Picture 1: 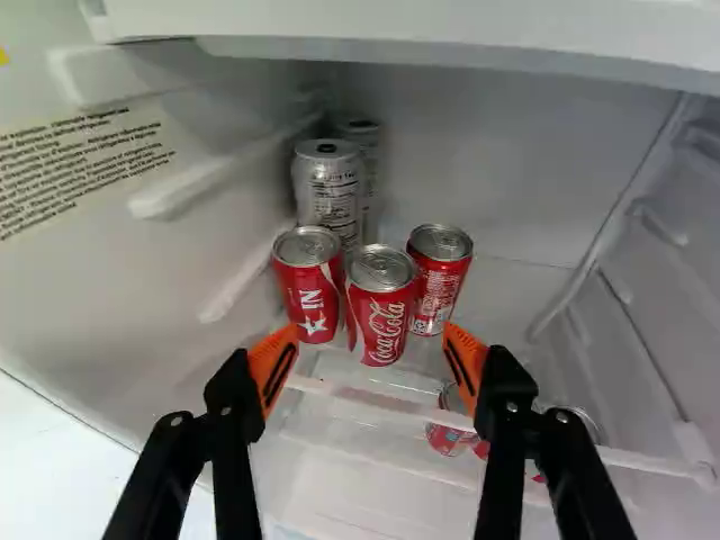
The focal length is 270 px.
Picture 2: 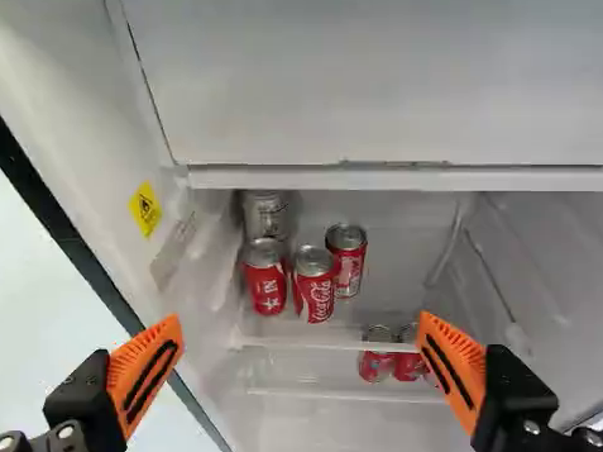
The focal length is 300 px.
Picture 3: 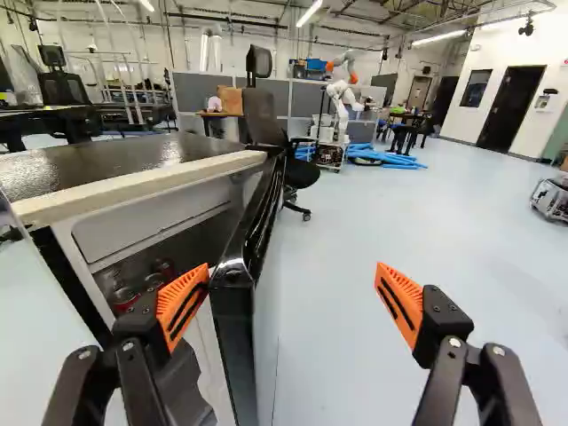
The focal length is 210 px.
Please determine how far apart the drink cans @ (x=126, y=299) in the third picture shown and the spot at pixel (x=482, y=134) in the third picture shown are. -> about 828.6 centimetres
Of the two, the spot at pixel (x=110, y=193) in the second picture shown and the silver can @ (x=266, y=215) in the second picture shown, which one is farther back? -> the silver can @ (x=266, y=215) in the second picture shown
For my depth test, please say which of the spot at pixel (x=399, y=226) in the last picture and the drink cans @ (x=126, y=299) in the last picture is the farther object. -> the spot at pixel (x=399, y=226) in the last picture
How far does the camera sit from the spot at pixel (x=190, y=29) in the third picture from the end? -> about 9.0 centimetres
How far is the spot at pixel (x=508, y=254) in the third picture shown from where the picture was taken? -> about 160.3 centimetres
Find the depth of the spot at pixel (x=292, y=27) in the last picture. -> about 623.2 centimetres
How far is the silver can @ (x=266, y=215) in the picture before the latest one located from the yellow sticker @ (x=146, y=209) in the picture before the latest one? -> about 19.6 centimetres
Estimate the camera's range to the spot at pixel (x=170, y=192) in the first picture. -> about 14.2 centimetres
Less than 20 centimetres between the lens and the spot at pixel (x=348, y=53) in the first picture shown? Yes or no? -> yes
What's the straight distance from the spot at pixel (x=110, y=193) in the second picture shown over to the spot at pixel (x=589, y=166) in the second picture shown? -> about 33.7 centimetres
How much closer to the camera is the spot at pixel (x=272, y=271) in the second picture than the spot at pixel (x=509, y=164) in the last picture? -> 414.3 centimetres
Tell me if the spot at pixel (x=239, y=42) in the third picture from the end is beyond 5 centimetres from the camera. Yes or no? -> yes
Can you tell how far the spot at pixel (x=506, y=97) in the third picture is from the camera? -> about 521.5 centimetres
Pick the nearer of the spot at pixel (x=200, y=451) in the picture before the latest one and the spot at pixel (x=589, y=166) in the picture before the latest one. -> the spot at pixel (x=589, y=166) in the picture before the latest one
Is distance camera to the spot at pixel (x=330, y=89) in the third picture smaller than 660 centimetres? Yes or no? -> yes
